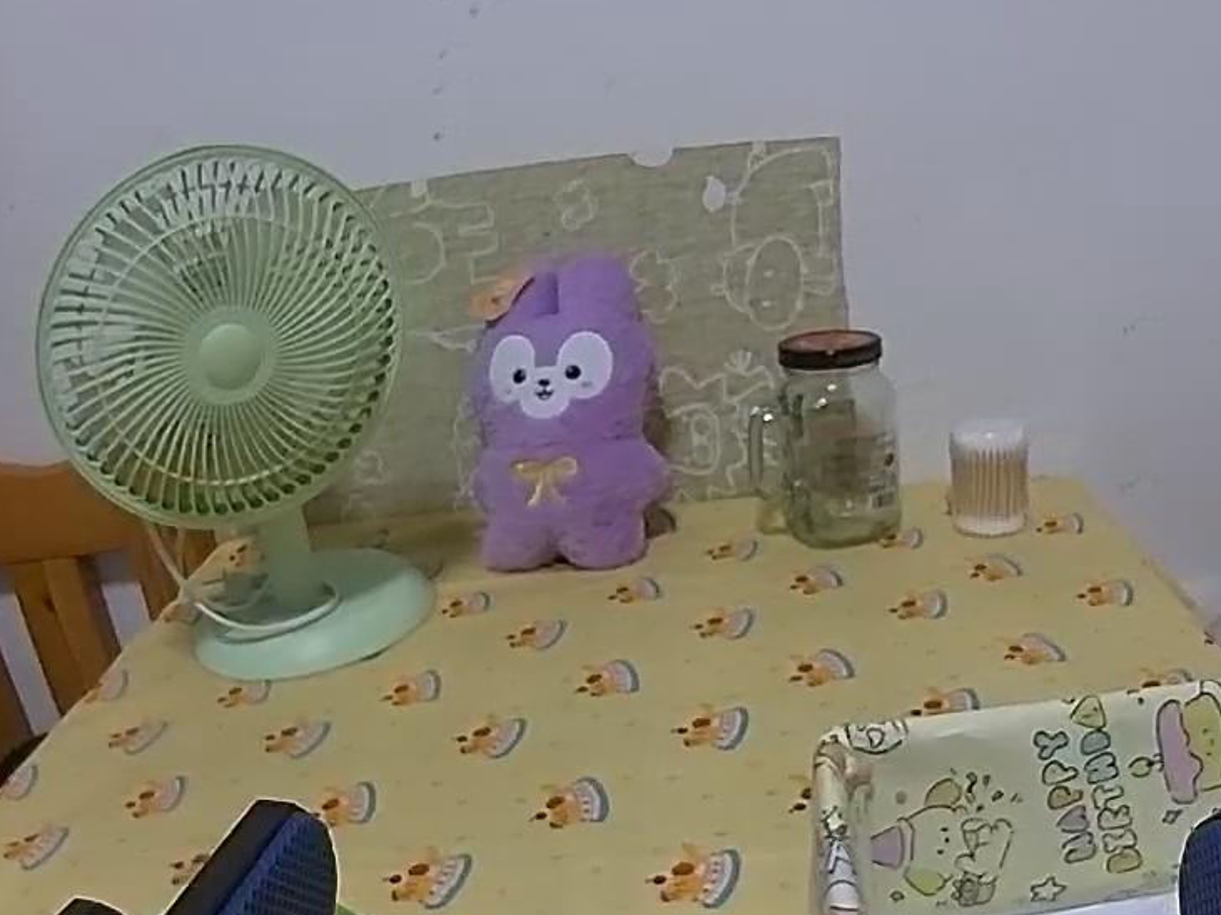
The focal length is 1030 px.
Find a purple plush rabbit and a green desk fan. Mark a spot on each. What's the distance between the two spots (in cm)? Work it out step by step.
Purple plush rabbit: at (573, 423), depth ≈ 70.2 cm
Green desk fan: at (231, 414), depth ≈ 50.4 cm
Offset in the image plane ≈ 15.8 cm
Depth offset = 70.2 − 50.4 = 19.8 cm
Straight-line distance = √(offset in the image plane² + depth offset²) = √(15.8² + 19.8²) = 25.3 cm
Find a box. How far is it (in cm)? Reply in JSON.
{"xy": [1096, 815], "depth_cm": 33.1}
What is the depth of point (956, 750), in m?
0.32
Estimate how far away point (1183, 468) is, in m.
0.84
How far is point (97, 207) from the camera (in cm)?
44.3
